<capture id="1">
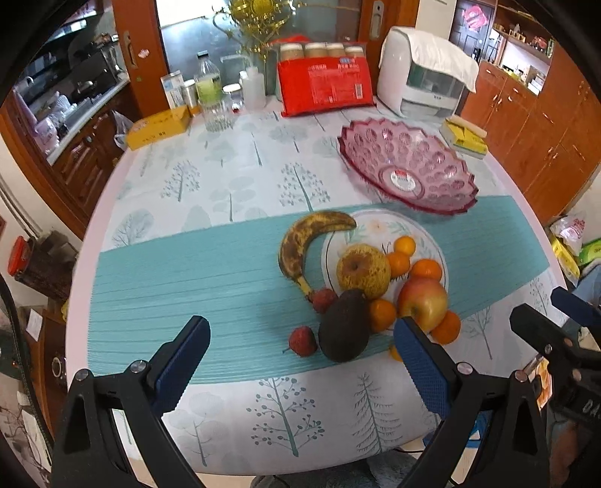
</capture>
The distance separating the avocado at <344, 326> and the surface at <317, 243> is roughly 14.4 cm.
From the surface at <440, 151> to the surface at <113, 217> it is 70.2 cm.
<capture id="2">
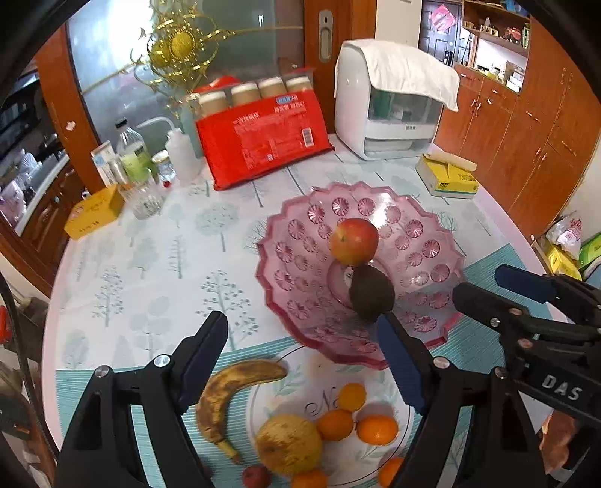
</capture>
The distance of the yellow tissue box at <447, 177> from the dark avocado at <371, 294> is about 35.6 cm.
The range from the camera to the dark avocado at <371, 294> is 25.5 cm.
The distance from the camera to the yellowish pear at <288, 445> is 15.7 cm.
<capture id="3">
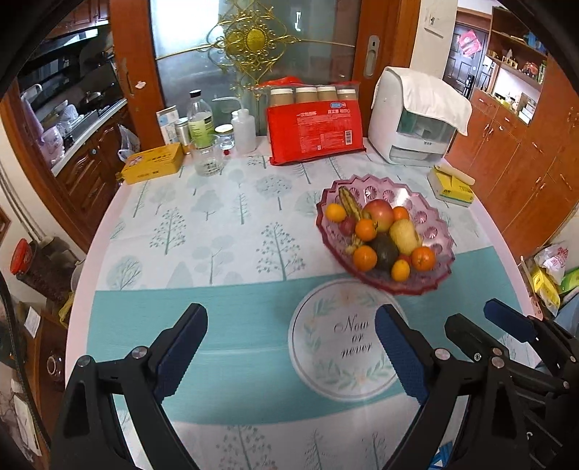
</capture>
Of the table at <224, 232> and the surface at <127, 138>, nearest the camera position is the table at <224, 232>.
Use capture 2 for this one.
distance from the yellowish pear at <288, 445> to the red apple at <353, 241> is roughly 25.1 cm
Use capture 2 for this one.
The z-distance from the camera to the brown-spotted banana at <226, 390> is 21.5 cm.
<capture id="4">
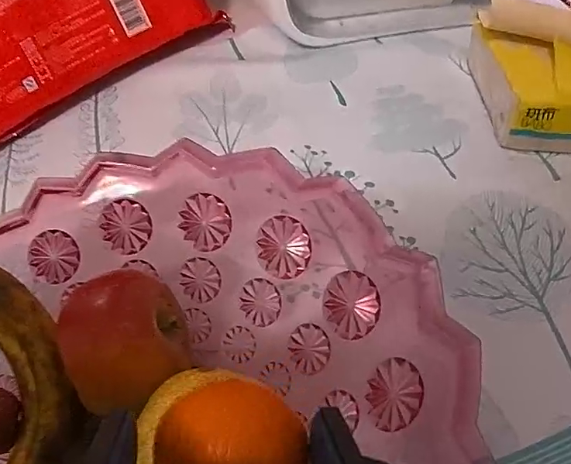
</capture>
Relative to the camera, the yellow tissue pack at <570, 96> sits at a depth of 26.3 cm.
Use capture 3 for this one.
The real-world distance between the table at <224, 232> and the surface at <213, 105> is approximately 40.3 cm.
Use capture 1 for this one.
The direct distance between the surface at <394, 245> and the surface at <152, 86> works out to 80.7 cm.
